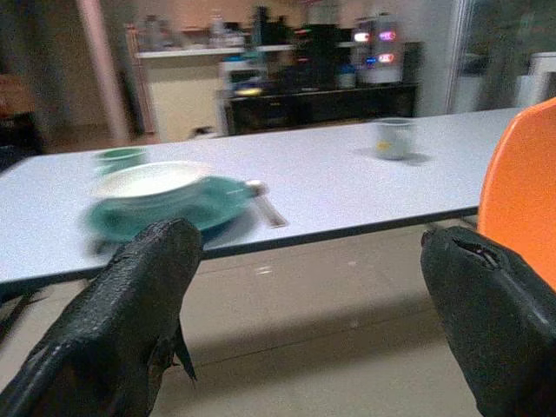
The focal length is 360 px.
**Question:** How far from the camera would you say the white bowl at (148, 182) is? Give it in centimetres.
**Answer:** 52.4 cm

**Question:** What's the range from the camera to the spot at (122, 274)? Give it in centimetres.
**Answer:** 6.7 cm

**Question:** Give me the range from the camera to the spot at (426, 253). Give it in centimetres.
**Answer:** 9.7 cm

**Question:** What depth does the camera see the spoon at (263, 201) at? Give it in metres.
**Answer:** 0.563 m

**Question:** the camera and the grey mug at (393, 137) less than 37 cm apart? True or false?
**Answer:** false

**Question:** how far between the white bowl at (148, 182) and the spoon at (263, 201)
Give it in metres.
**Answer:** 0.176 m

